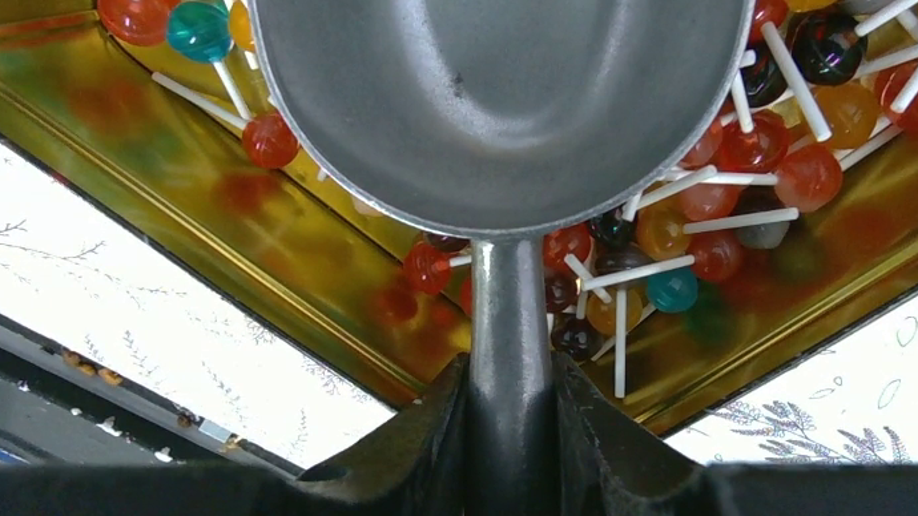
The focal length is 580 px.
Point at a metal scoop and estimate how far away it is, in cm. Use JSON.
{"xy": [504, 76], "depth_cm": 13.4}
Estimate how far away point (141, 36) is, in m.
0.137
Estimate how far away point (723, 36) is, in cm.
10.0
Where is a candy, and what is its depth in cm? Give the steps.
Position in the image: (716, 194)
Edges: (680, 206), (737, 196)
Span in pixels = √((737 - 680)² + (206 - 196)²) = 58 px
Physical span ≈ 1.3 cm
Depth = focal length × physical span / span in pixels = 580 × 1.3 / 58 = 13.0 cm
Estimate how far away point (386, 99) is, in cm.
12.4
